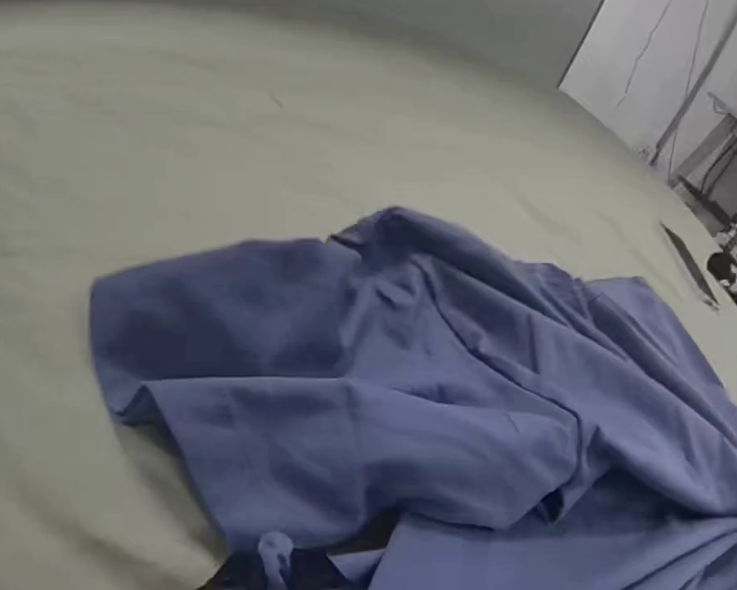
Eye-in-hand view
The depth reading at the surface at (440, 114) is 49 centimeters.
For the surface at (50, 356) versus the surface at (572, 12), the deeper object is the surface at (572, 12).
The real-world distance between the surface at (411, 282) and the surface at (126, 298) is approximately 13 centimeters.
